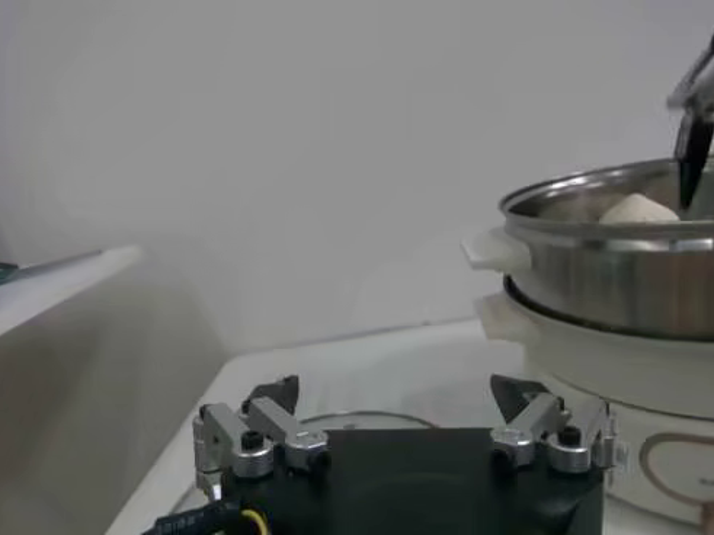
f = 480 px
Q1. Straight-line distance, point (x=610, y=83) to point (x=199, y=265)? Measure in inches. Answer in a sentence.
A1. Measured in 3D, the distance from point (x=610, y=83) to point (x=199, y=265) is 25.4 in.

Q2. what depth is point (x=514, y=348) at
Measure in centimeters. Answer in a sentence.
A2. Point (x=514, y=348) lies at roughly 62.2 cm from the camera.

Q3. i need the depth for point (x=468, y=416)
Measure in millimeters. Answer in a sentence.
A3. The estimated depth of point (x=468, y=416) from the camera is 498 mm.

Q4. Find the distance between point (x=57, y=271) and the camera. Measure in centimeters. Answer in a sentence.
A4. From the lens, point (x=57, y=271) is about 57.4 cm away.

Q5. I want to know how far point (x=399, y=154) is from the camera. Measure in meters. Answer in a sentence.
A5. In camera coordinates, point (x=399, y=154) has a depth of 0.681 m.

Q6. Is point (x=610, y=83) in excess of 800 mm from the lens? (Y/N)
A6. N.

